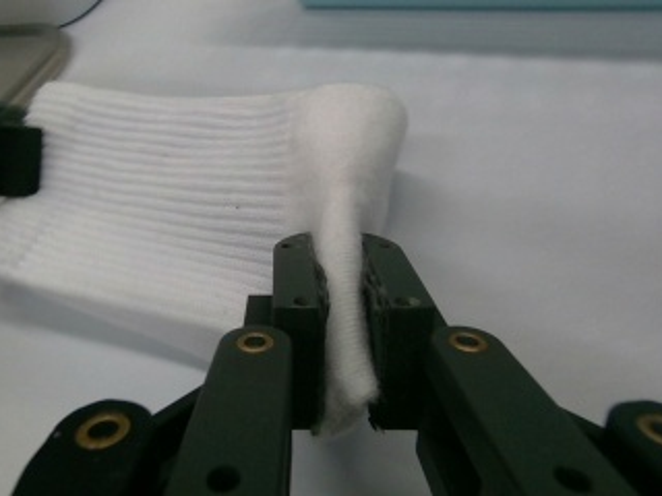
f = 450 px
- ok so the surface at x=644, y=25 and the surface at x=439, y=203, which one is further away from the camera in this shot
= surface at x=644, y=25
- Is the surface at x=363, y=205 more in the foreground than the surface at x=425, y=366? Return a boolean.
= false
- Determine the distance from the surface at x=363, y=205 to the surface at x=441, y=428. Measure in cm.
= 4.9
